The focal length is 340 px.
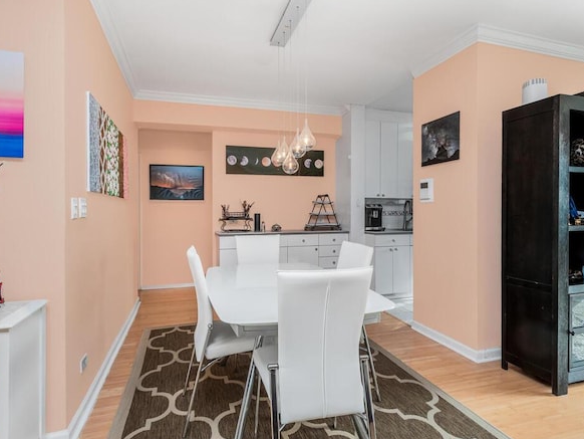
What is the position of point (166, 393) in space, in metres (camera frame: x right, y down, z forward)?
(-0.83, 1.14, 2.26)

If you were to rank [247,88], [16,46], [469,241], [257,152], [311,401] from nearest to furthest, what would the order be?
[311,401] → [16,46] → [469,241] → [247,88] → [257,152]

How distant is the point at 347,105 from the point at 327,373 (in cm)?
407

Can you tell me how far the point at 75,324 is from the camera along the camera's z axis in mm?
1898

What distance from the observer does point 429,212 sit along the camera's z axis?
3.26 m

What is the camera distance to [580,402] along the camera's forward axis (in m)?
2.14

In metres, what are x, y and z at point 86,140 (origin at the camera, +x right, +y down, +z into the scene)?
(-1.24, -0.48, 2.09)

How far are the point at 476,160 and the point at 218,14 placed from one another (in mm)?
2277

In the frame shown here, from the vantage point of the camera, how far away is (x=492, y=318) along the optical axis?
2.79 metres

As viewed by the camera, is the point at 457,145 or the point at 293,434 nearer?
the point at 293,434

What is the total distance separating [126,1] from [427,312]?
3.54m

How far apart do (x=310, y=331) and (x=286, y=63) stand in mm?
2875

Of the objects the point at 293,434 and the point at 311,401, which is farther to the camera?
the point at 293,434

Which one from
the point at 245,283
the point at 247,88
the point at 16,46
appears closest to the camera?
the point at 16,46

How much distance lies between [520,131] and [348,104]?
8.46ft

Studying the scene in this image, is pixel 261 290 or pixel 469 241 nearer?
pixel 261 290

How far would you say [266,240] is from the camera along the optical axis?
3.36 m

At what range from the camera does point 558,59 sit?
3016 millimetres

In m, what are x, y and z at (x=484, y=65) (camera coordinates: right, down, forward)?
(1.53, -1.22, 2.75)

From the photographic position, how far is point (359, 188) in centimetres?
481

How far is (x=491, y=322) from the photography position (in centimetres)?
279

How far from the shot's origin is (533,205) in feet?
7.97

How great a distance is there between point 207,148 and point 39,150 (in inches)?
153
